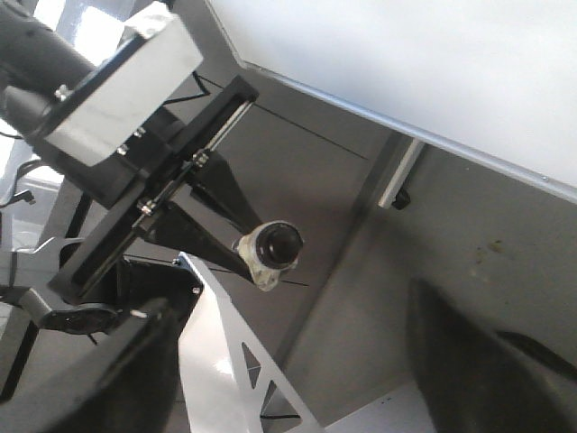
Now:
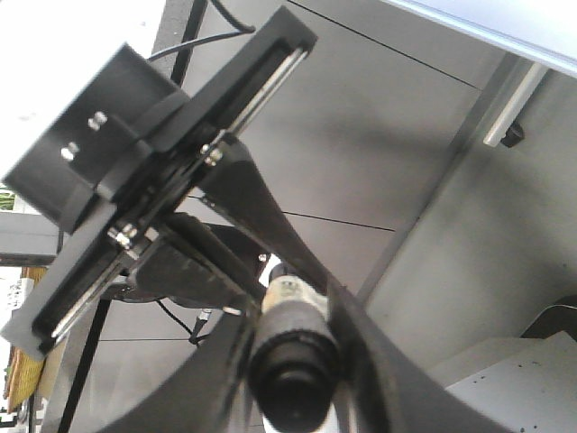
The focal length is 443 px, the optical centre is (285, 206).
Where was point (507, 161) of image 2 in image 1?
[398, 221]
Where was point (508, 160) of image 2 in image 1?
[400, 220]
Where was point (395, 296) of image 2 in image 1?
[312, 351]
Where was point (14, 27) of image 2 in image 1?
out of view
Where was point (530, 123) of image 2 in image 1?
[414, 189]
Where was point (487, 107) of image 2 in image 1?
[379, 177]
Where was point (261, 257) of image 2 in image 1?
[194, 290]
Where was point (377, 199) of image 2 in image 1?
hidden
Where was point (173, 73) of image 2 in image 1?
hidden
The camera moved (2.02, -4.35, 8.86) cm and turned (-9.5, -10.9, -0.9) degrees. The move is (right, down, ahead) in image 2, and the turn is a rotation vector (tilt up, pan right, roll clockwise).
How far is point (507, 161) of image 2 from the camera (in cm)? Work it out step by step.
Match in image 1: (398, 221)
Lens distortion: small
With the camera's turn undone = (398, 221) rotated by (9.5, 10.9, 0.9) degrees = (495, 148)
Disparity in y = 148 - 161 = -13 px
Pixels from centre = 148 - 206 = -58 px
Depth = (focal length * move down - pixels from centre * move ahead) / disparity = (443 * (-4.35) - (-58) * 8.86) / (-13) = (-1927.05 - (-513.88)) / (-13) = -1413.17 / (-13) = 108.7 cm
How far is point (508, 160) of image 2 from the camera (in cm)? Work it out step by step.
Match in image 1: (400, 220)
Lens distortion: small
With the camera's turn undone = (400, 220) rotated by (9.5, 10.9, 0.9) degrees = (498, 147)
Disparity in y = 147 - 160 = -13 px
Pixels from centre = 147 - 206 = -59 px
Depth = (focal length * move down - pixels from centre * move ahead) / disparity = (443 * (-4.35) - (-59) * 8.86) / (-13) = (-1927.05 - (-522.74)) / (-13) = -1404.31 / (-13) = 108.0 cm
